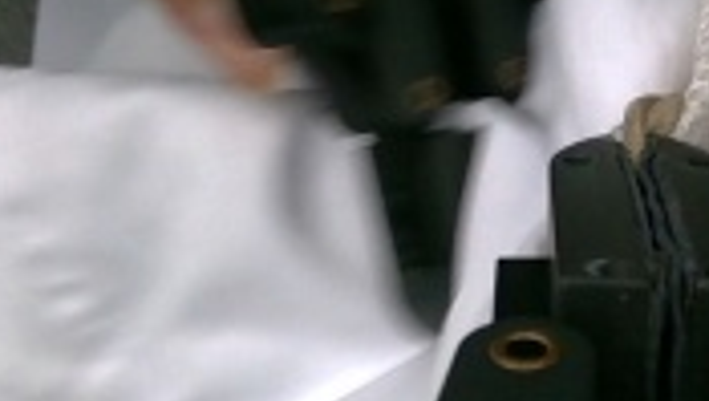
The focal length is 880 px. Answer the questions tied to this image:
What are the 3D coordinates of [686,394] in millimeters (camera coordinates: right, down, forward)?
(30, 18, 76)

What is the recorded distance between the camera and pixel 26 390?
0.250 metres

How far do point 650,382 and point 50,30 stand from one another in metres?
0.291

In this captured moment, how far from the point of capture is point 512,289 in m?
0.090

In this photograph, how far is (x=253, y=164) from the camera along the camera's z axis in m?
0.231

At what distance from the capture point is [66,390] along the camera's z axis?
0.247 meters

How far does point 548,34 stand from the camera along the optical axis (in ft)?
0.579

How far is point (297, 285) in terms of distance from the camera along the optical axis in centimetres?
22.8

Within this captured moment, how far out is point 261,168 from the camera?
0.230 m

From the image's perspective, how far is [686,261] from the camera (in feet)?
0.254

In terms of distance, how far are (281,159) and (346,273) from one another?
1.30 inches

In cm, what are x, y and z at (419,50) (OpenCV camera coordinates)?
(1.2, -2.7, 15.9)

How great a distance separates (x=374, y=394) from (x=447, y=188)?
71mm

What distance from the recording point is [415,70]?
0.160 metres

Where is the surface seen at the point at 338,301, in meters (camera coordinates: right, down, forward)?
(-0.003, 0.025, 0.225)
